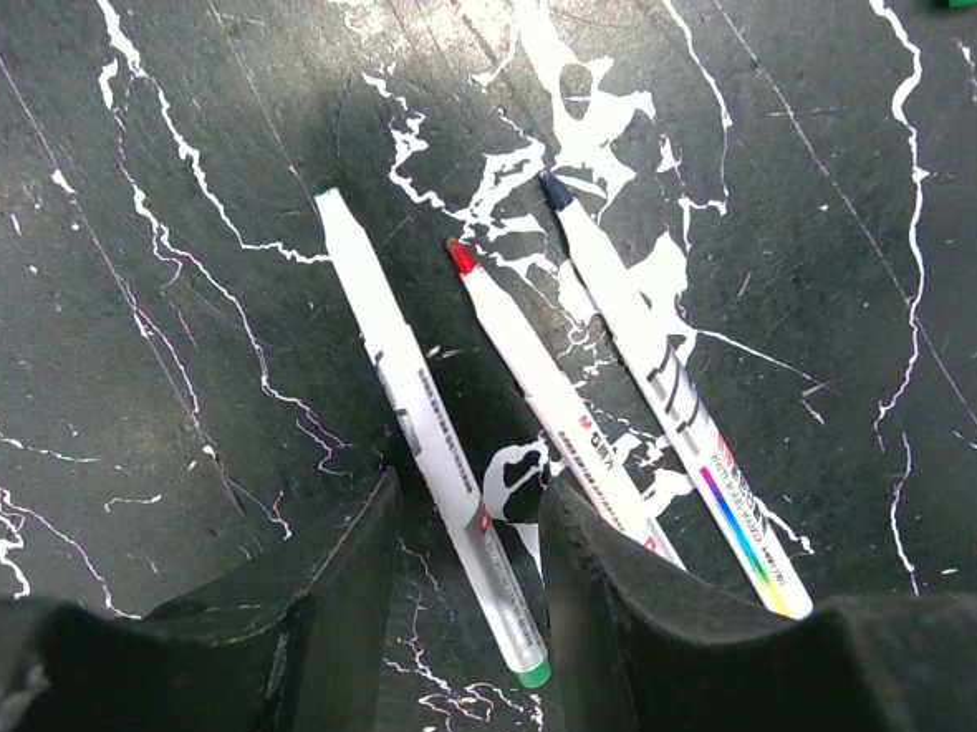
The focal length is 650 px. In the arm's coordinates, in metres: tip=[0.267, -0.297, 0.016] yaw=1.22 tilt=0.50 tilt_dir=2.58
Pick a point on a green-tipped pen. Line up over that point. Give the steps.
Green-tipped pen: at (428, 447)
Where the gripper would land: (466, 484)
Offset right in the picture: about -0.009 m
Offset up in the picture: about 0.013 m
Picture right, in the arm's axes = (cos(yaw), sin(yaw)) = (cos(1.22), sin(1.22)) = (0.344, 0.939)
Picture up, in the arm's axes = (-sin(yaw), cos(yaw)) = (-0.939, 0.344)
Move = offset right * picture right + offset up * picture up = -0.009 * (0.344, 0.939) + 0.013 * (-0.939, 0.344) = (-0.015, -0.004) m
Target = tip + move = (0.267, -0.297) + (-0.015, -0.004) = (0.252, -0.301) m
Distance to move = sqrt((-0.015)^2 + (-0.004)^2) = 0.016 m
Lined up before moving (within 0.02 m)? 0.016 < 0.02, so yes
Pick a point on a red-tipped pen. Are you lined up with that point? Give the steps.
Red-tipped pen: at (552, 424)
Where the gripper would land: (466, 484)
Offset right in the picture: about 0.018 m
Offset up in the picture: about 0.017 m
Picture right, in the arm's axes = (cos(yaw), sin(yaw)) = (cos(1.22), sin(1.22)) = (0.344, 0.939)
Picture up, in the arm's axes = (-sin(yaw), cos(yaw)) = (-0.939, 0.344)
Move = offset right * picture right + offset up * picture up = 0.018 * (0.344, 0.939) + 0.017 * (-0.939, 0.344) = (-0.010, 0.023) m
Target = tip + move = (0.267, -0.297) + (-0.010, 0.023) = (0.257, -0.274) m
Distance to move = sqrt((-0.010)^2 + 0.023^2) = 0.025 m
Lined up (within 0.02 m)? 0.025 >= 0.02, so no
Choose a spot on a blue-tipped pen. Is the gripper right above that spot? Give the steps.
Blue-tipped pen: at (668, 390)
Where the gripper would land: (466, 484)
Offset right in the picture: about 0.042 m
Offset up in the picture: about 0.025 m
Picture right, in the arm's axes = (cos(yaw), sin(yaw)) = (cos(1.22), sin(1.22)) = (0.344, 0.939)
Picture up, in the arm's axes = (-sin(yaw), cos(yaw)) = (-0.939, 0.344)
Move = offset right * picture right + offset up * picture up = 0.042 * (0.344, 0.939) + 0.025 * (-0.939, 0.344) = (-0.009, 0.048) m
Target = tip + move = (0.267, -0.297) + (-0.009, 0.048) = (0.258, -0.249) m
Distance to move = sqrt((-0.009)^2 + 0.048^2) = 0.049 m
Lined up (within 0.02 m)? 0.049 >= 0.02, so no
